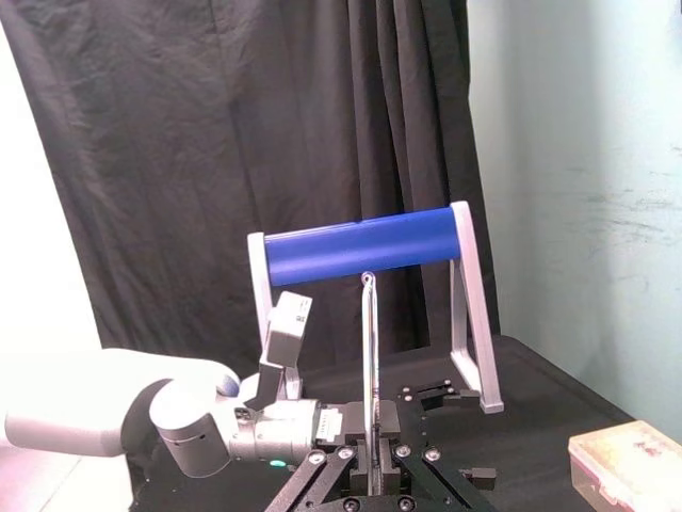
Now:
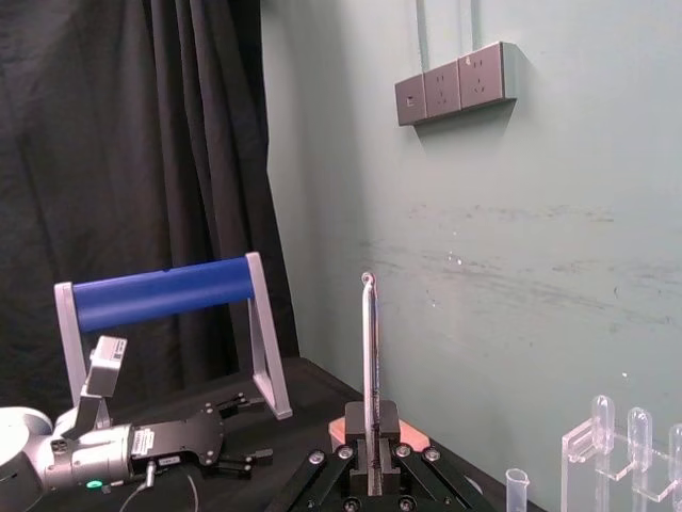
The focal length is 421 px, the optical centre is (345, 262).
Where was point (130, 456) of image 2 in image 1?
[315, 440]
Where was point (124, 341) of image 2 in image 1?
[308, 301]
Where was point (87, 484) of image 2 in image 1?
[271, 462]
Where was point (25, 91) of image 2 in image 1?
[235, 58]
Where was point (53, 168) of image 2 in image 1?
[257, 130]
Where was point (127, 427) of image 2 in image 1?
[313, 402]
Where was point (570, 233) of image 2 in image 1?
out of view
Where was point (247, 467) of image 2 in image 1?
[460, 486]
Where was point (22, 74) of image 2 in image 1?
[233, 42]
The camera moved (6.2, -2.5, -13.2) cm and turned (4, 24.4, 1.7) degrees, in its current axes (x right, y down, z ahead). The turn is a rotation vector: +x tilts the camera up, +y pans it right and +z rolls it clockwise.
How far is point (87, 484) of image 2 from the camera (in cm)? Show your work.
In image 1: (271, 462)
Lens distortion: small
Without the rotation = (271, 462) rotated by (-4, -24.4, -1.7) degrees = (57, 549)
Parallax in y = 549 − 484 = 65 px
Pixels from centre = 549 − 262 = 287 px
Depth = (focal length × move down − pixels from centre × move ahead) ÷ parallax = (421 × (-2.5) − 287 × (-13.2)) ÷ 65 = (-1052.5 − (-3788.4)) ÷ 65 = 2735.9 ÷ 65 = 42.1 cm
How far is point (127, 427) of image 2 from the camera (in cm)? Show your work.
In image 1: (313, 402)
Lens distortion: small
Without the rotation = (313, 402) rotated by (-4, -24.4, -1.7) degrees = (116, 462)
Parallax in y = 462 − 427 = 35 px
Pixels from centre = 462 − 262 = 200 px
Depth = (focal length × move down − pixels from centre × move ahead) ÷ parallax = (421 × (-2.5) − 200 × (-13.2)) ÷ 35 = (-1052.5 − (-2640)) ÷ 35 = 1587.5 ÷ 35 = 45.4 cm
